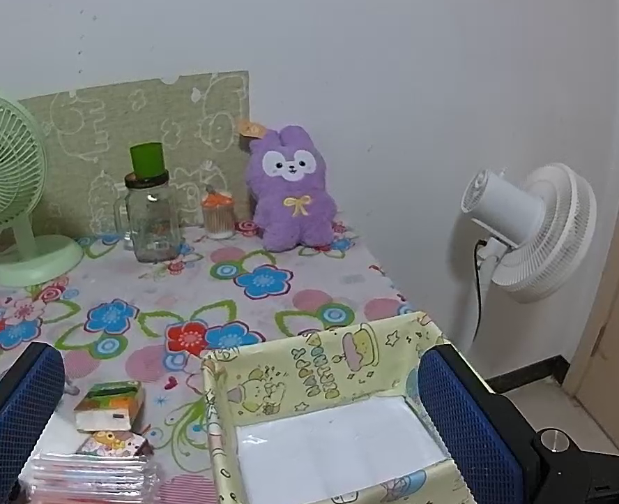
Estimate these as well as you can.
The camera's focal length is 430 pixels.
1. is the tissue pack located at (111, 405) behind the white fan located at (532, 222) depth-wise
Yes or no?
No
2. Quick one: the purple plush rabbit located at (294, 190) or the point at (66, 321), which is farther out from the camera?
The purple plush rabbit located at (294, 190)
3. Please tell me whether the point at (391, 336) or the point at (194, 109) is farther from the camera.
The point at (194, 109)
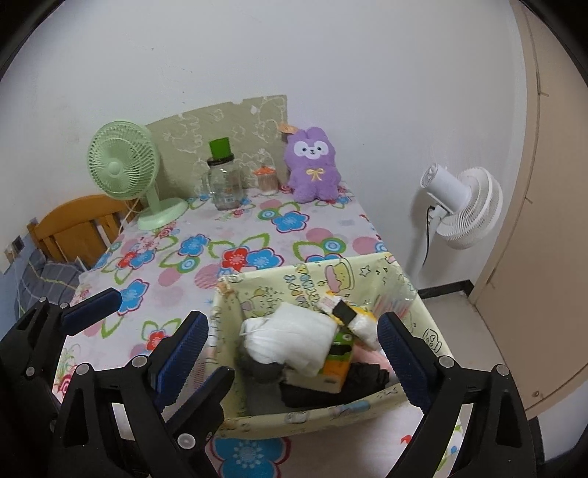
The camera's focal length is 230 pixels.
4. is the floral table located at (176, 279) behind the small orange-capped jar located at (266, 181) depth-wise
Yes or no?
No
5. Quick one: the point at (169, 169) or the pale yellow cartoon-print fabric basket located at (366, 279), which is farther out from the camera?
The point at (169, 169)
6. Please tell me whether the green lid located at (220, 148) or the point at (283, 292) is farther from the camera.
The green lid located at (220, 148)
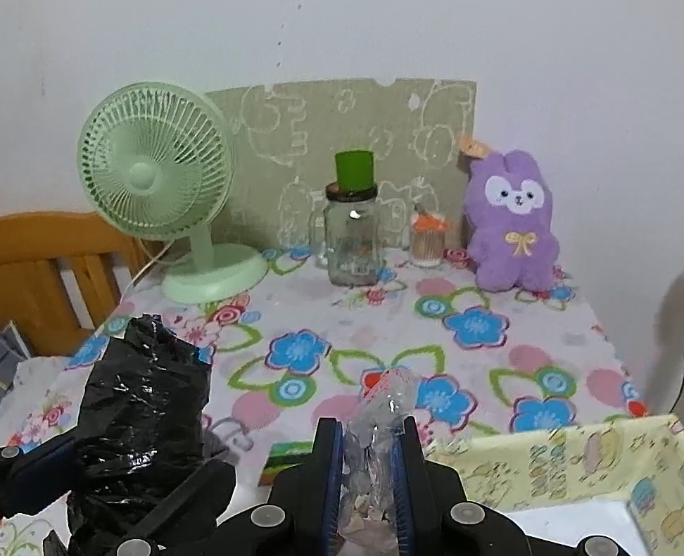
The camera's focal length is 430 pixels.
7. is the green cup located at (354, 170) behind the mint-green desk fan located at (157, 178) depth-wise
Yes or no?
Yes
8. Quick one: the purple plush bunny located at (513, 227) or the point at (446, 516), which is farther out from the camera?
The purple plush bunny located at (513, 227)
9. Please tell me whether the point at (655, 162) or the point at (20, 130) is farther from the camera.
The point at (20, 130)
